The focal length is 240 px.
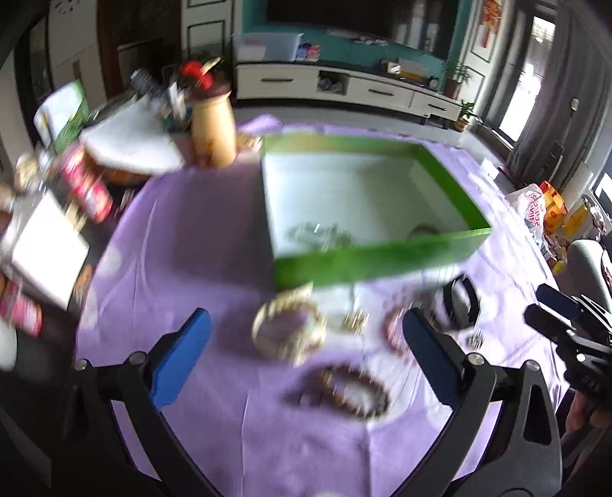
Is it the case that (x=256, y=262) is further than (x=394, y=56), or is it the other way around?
(x=394, y=56)

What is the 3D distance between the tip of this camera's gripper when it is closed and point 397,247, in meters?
0.114

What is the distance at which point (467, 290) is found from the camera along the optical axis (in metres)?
0.247

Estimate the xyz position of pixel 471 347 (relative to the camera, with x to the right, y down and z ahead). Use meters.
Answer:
(0.197, 0.125, 0.209)

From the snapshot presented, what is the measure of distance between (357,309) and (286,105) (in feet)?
6.130

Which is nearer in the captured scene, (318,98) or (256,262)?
(256,262)

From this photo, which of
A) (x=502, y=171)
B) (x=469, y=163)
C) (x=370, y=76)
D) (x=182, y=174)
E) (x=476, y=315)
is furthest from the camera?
(x=502, y=171)

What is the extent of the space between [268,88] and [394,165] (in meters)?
1.554

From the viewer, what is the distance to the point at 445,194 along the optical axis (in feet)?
1.041

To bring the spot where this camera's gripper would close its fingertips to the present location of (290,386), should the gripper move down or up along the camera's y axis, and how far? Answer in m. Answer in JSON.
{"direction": "down", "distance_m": 0.093}

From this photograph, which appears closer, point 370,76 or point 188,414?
point 188,414

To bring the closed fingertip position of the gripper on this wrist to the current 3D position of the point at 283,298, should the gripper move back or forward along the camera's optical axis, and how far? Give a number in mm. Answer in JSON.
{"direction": "forward", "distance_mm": 82}

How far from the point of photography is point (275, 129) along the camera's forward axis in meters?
0.465

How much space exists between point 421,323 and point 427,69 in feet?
8.194

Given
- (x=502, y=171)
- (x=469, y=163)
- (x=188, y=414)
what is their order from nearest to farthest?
(x=188, y=414), (x=469, y=163), (x=502, y=171)

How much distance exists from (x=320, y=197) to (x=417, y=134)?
181.2cm

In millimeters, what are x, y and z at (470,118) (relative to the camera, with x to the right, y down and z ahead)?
(1891, -1421, 1925)

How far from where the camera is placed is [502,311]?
0.785ft

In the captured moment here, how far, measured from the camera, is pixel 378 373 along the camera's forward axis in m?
0.193

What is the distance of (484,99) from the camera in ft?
5.707

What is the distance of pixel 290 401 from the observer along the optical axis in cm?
17.1

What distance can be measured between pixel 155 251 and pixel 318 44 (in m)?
2.020

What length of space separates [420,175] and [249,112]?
1.582 metres

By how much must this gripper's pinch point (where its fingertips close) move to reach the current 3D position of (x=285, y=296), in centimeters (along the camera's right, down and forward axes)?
(-1.9, 1.6, 8.4)

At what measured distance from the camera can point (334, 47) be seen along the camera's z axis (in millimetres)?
1459

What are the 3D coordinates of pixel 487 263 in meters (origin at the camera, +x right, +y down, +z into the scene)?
(0.289, 0.034, 0.291)

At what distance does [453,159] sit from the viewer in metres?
0.497
